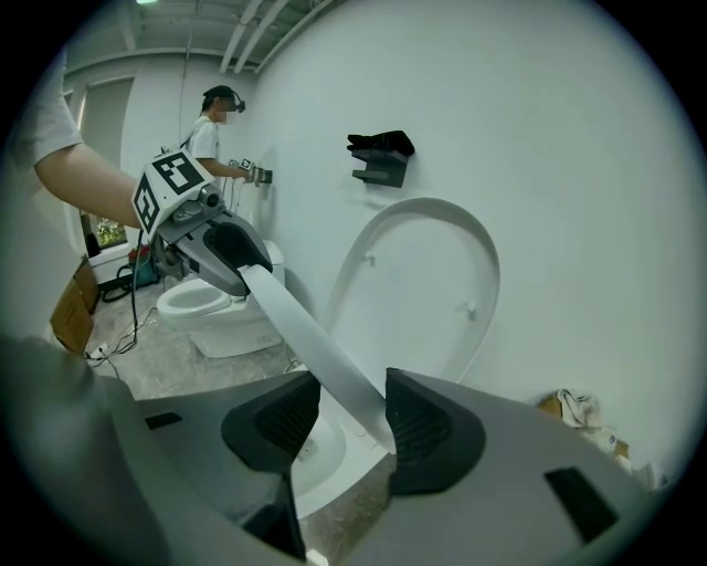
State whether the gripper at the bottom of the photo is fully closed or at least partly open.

Partly open

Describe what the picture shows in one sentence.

Two grey hand-held grippers are at a white strip beside a toilet with its lid raised, while a person in a white T-shirt and black cap stands near another toilet in a white-walled room.

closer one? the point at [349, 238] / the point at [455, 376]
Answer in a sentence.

I'd say the point at [455, 376].

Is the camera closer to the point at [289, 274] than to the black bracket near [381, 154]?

Nope

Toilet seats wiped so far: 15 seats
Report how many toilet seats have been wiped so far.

15 seats

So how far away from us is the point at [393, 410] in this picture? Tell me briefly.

Depth: 8.2 cm.

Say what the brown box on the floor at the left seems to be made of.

Cardboard

